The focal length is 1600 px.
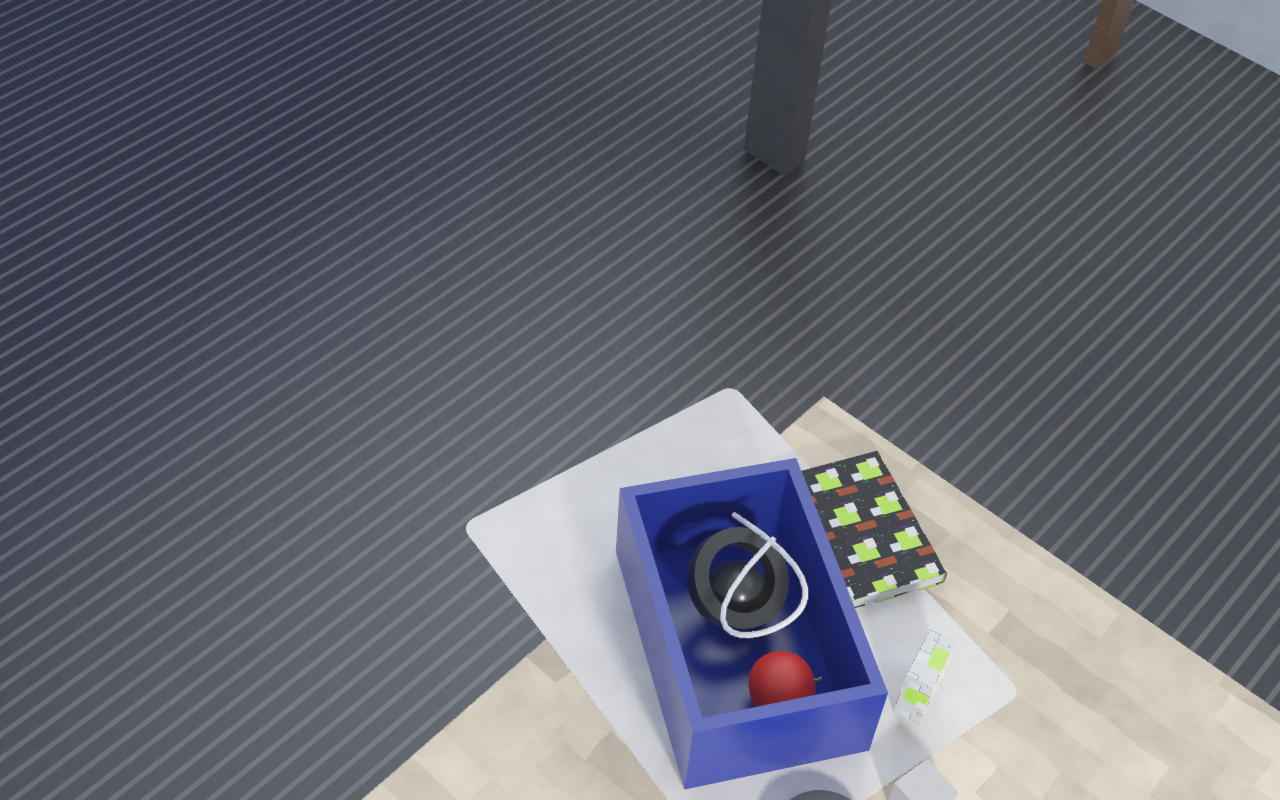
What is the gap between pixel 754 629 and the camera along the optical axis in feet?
5.749

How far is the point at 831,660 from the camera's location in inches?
67.03

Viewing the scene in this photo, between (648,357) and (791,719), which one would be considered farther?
(648,357)

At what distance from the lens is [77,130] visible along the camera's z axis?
133.20 inches

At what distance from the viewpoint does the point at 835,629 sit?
5.480 feet

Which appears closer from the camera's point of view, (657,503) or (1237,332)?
(657,503)

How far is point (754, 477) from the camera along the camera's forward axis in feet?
5.726

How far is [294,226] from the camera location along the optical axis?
322.9 cm

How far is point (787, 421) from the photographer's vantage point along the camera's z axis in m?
2.960

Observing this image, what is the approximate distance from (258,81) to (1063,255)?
176.9 centimetres

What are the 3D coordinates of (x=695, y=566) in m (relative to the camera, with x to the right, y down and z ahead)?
(0.058, 0.175, 1.685)

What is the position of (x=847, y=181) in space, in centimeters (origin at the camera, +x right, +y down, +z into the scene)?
(44.0, -46.4, 339.4)

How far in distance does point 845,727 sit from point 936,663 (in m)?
0.120

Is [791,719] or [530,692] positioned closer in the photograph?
[791,719]

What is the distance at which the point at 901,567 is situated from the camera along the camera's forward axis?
1793 mm

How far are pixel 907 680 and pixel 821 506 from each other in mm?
267

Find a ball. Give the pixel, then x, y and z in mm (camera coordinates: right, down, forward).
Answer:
(744, 591), at (112, 205, 1712)

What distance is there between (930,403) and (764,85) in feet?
2.502
